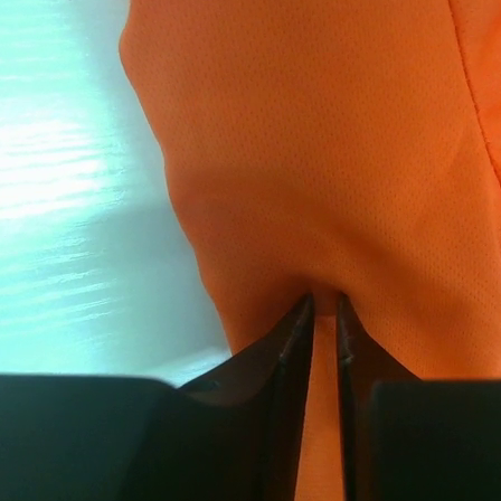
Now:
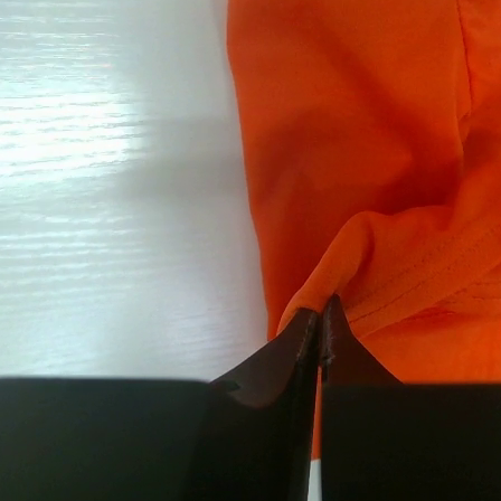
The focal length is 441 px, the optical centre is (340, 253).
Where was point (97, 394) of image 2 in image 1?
on the gripper
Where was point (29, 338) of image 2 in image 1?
out of view
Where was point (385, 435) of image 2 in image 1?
on the gripper
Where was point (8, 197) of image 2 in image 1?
out of view
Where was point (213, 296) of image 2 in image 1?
hidden
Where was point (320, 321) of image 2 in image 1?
on the gripper
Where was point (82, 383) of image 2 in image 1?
on the gripper
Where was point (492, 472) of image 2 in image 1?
on the gripper
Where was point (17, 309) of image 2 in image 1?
out of view
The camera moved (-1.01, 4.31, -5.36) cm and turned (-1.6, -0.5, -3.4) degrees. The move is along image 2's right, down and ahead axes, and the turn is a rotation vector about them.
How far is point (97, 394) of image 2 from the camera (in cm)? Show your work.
In image 1: it moves with the camera, so can't triangulate
Depth ≈ 3.4 cm
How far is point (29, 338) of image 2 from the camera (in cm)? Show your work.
In image 1: out of view, so can't triangulate
Depth ≈ 18.0 cm
